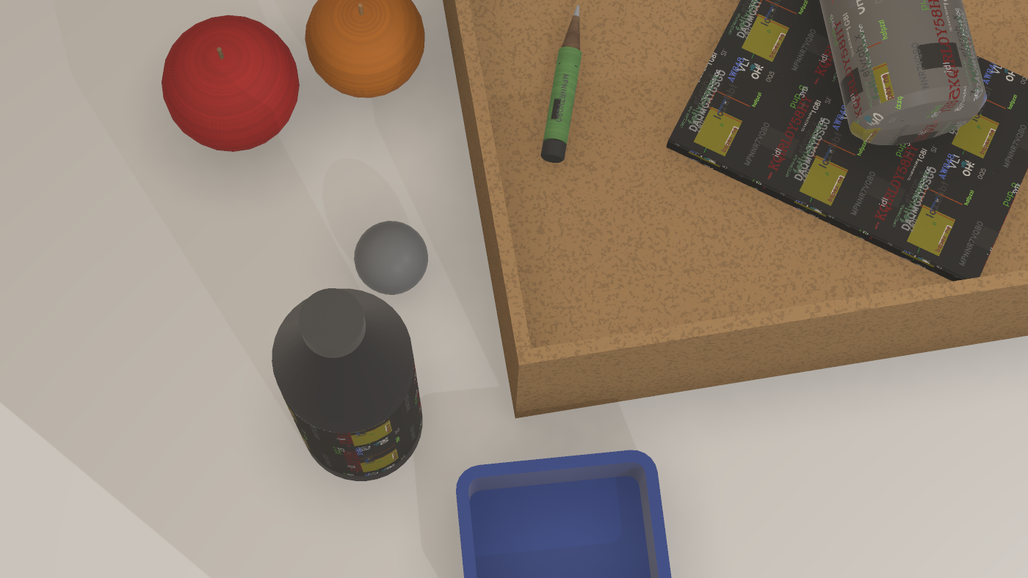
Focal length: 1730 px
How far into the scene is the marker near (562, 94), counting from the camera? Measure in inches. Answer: About 41 inches
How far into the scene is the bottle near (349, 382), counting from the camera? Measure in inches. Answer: About 33 inches
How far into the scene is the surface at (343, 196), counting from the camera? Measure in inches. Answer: About 41 inches
